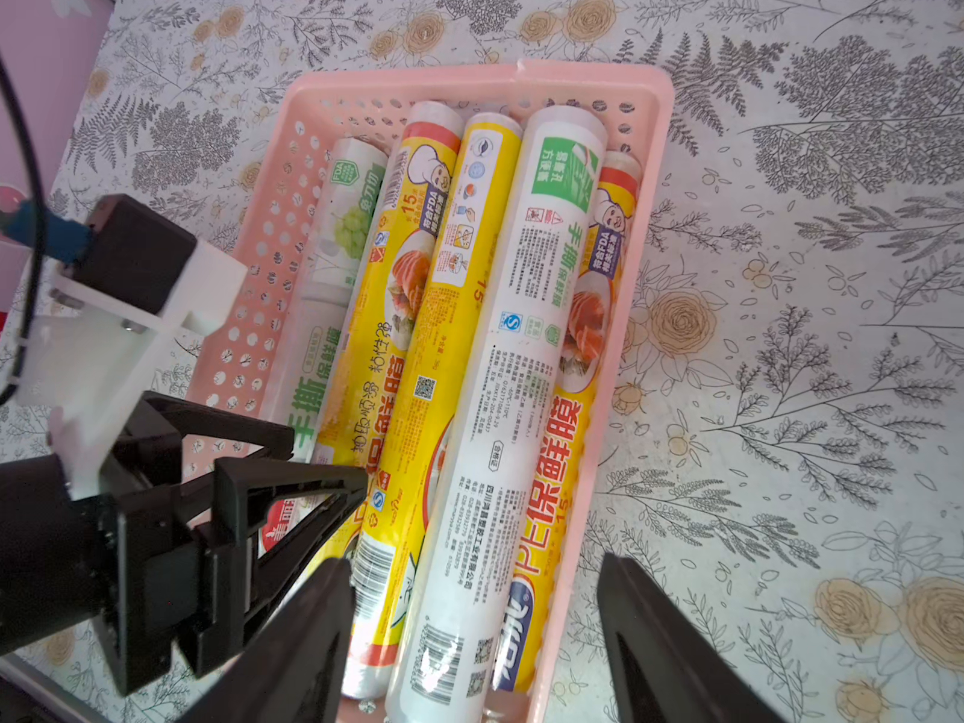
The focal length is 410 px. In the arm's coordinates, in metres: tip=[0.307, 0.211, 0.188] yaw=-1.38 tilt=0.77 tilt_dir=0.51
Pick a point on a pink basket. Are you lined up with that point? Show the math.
Pink basket: at (332, 103)
Where the gripper would land if lowered straight down: (547, 520)
Gap right in the picture ≈ -0.142 m
Gap up in the picture ≈ 0.265 m
Picture right, in the arm's axes = (cos(yaw), sin(yaw)) = (cos(-1.38), sin(-1.38)) = (0.190, -0.982)
Picture up, in the arm's axes = (-sin(yaw), cos(yaw)) = (0.982, 0.190)
Move = gap right * picture right + gap up * picture up = -0.142 * (0.190, -0.982) + 0.265 * (0.982, 0.190) = (0.233, 0.190) m
Goal = tip + move = (0.307, 0.211) + (0.233, 0.190) = (0.540, 0.401) m
Length of the move = sqrt(0.233^2 + 0.190^2) = 0.301 m
Lined up (within 0.02 m)? 0.301 >= 0.02, so no
